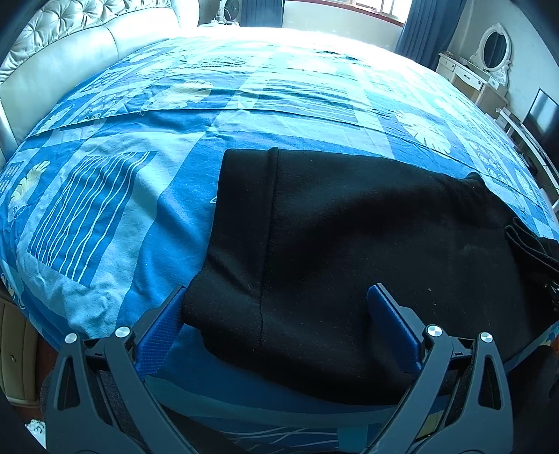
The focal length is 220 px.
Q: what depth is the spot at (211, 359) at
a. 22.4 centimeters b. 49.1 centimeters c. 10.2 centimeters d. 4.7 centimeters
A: c
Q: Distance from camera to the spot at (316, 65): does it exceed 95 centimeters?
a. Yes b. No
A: b
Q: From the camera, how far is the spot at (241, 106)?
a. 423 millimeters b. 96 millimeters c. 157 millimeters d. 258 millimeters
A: d
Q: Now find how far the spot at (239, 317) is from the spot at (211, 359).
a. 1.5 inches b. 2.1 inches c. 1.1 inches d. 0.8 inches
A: a
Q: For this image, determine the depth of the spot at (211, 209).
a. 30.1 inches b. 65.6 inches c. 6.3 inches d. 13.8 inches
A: c
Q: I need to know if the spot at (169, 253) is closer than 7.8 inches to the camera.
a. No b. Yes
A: b
